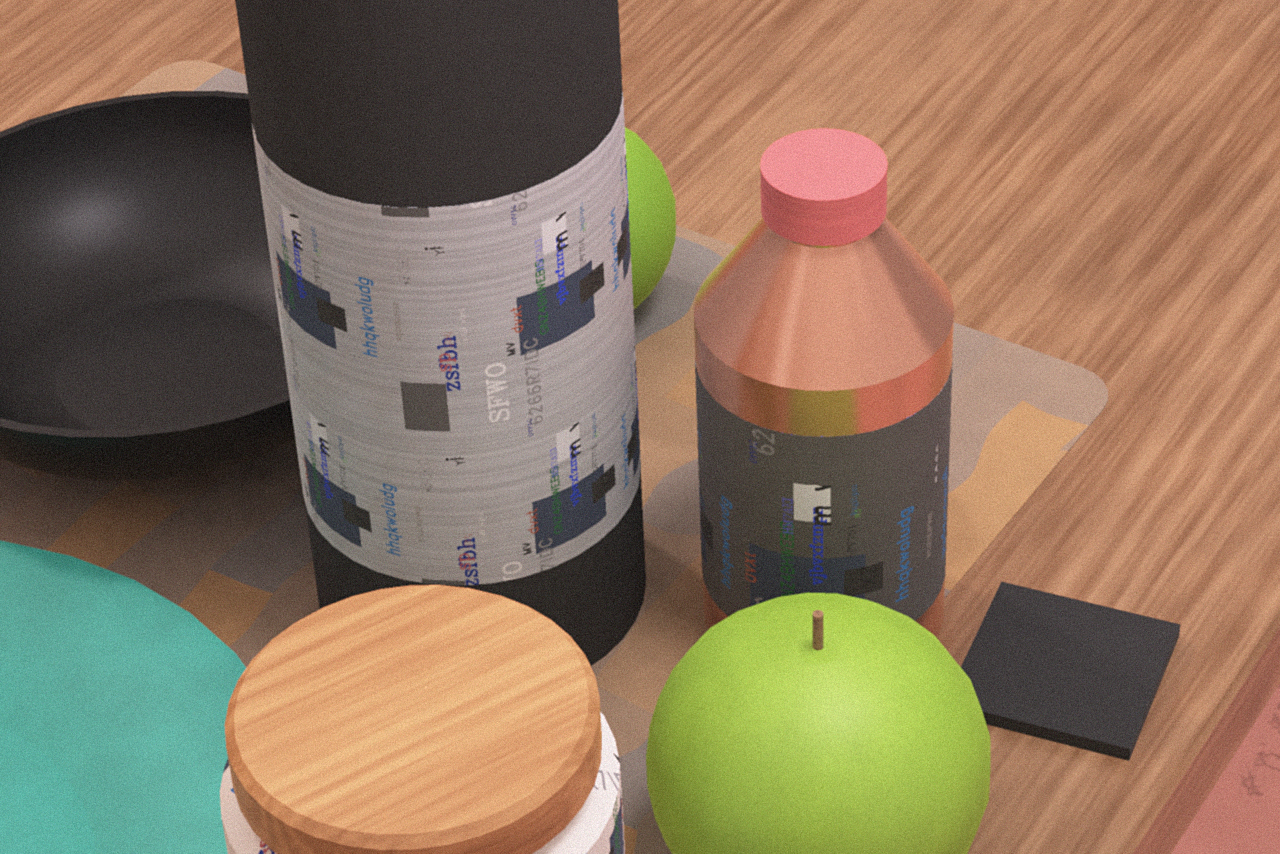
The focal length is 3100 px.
- How far does the bowl near (138, 291) lie from the point of view of this shot?
A: 434 mm
B: 935 mm
C: 2013 mm
- B
- How far away does the surface at (524, 309) sit from the point where this was shot?
A: 181 mm
B: 362 mm
C: 90 mm
D: 725 mm
- D
- The bowl near (138, 291) from the tile near (1068, 669), distance?
A: 314 mm
B: 619 mm
C: 159 mm
D: 1222 mm
- A
